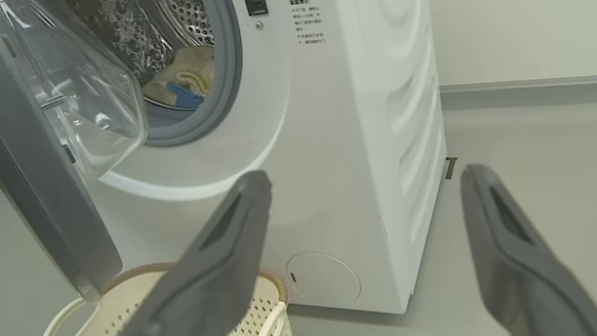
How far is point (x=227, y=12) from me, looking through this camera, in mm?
488
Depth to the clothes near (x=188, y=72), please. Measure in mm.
758
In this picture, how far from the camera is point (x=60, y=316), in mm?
641
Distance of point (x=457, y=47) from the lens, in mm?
1001
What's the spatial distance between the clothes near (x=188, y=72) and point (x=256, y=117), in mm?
247
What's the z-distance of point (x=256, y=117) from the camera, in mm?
562
